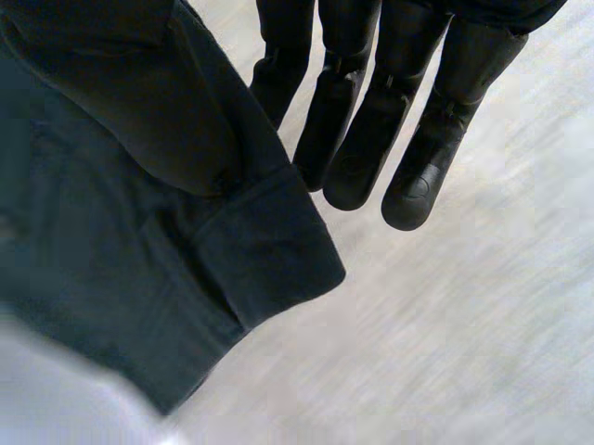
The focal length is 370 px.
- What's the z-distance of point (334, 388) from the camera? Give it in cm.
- about 50 centimetres
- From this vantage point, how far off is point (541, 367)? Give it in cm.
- about 47 centimetres
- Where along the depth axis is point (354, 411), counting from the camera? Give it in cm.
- about 49 centimetres
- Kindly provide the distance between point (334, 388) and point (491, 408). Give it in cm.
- about 20 centimetres
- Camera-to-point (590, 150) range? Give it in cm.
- about 51 centimetres
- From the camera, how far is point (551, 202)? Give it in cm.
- about 51 centimetres
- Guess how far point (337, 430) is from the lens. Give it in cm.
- about 49 centimetres
